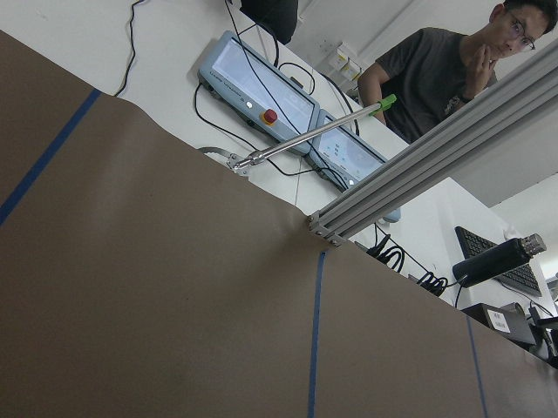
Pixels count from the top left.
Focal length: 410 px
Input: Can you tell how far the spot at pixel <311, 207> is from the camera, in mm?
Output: I'd estimate 870 mm.
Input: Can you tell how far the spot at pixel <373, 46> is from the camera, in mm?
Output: I'd estimate 2406 mm.
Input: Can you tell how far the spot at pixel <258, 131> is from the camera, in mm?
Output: I'd estimate 886 mm.
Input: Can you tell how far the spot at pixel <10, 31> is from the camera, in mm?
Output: I'd estimate 620 mm.
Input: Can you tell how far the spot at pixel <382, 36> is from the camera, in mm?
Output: I'd estimate 2355 mm.
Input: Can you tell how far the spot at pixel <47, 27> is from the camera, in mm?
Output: I'd estimate 669 mm.
